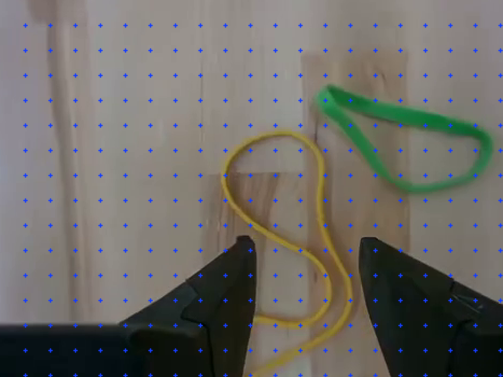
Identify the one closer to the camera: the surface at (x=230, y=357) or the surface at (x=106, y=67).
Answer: the surface at (x=230, y=357)
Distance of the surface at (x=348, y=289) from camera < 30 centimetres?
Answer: yes
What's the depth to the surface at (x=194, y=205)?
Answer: 14.6 centimetres
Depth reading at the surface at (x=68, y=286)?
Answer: 15.1 centimetres
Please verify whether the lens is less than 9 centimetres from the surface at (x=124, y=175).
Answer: no
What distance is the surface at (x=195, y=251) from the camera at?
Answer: 14.7 centimetres
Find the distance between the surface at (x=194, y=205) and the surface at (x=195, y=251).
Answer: 1.9 centimetres
